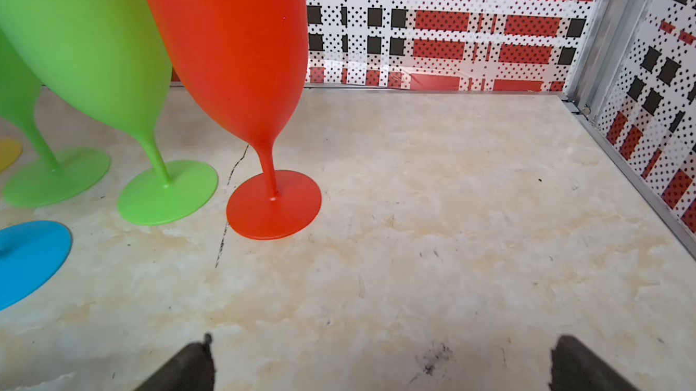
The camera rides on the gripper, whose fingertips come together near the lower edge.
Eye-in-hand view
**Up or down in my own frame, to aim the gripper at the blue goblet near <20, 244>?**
down

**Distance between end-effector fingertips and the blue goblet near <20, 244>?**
29.5 cm

